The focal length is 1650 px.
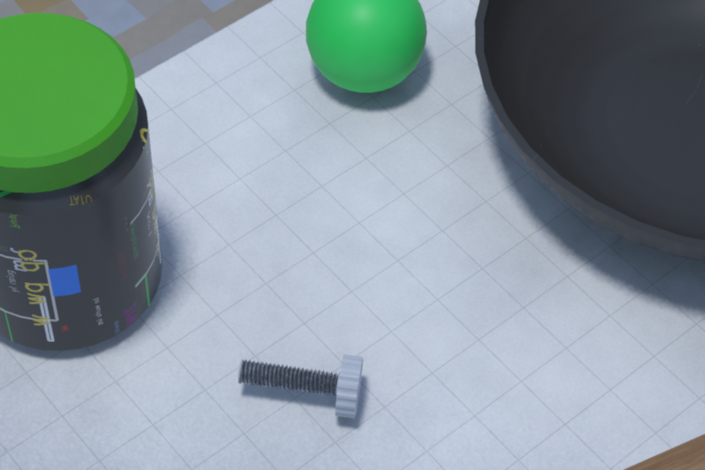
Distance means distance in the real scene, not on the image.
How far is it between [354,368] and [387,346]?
0.030 metres

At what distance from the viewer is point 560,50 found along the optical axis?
595 millimetres

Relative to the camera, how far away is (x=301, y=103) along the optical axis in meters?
0.589

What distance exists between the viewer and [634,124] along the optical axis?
0.583m

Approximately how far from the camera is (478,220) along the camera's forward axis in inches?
22.08

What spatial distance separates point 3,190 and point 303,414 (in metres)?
0.120

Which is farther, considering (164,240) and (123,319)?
(164,240)

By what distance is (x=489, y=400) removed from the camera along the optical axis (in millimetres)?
519

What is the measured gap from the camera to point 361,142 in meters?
0.580

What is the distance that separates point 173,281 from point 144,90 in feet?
0.276

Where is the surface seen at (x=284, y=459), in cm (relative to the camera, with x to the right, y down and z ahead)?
(-2.1, 6.9, 50.4)

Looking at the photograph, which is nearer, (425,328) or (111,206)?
(111,206)

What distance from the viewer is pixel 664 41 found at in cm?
60.7

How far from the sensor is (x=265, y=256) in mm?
549

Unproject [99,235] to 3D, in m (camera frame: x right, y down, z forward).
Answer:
(-0.073, 0.000, 0.478)

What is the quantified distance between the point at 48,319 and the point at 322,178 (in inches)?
4.53
